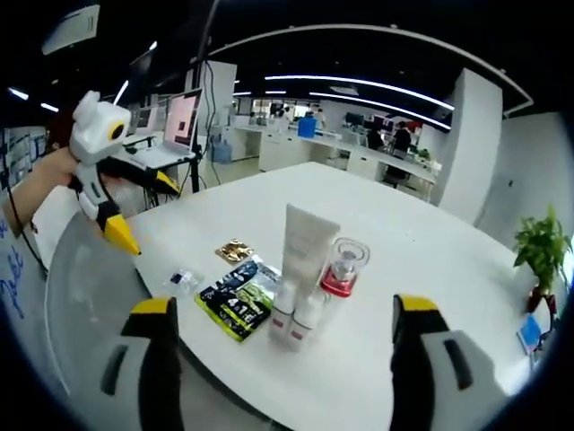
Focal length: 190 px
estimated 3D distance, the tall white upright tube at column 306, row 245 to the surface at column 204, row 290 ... 21.1 cm
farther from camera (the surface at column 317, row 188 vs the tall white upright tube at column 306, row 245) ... The surface at column 317, row 188
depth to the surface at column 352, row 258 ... 16.8 cm
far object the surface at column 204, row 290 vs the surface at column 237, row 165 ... The surface at column 237, row 165
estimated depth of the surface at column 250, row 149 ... 369.0 cm
